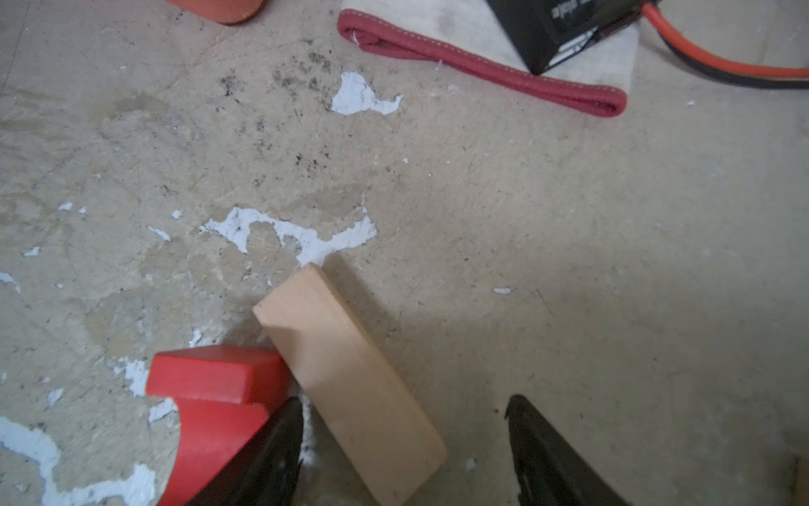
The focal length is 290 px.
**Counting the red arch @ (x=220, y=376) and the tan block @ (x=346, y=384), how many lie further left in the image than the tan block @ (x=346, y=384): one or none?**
One

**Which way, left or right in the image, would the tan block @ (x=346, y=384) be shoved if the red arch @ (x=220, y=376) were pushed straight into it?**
Right

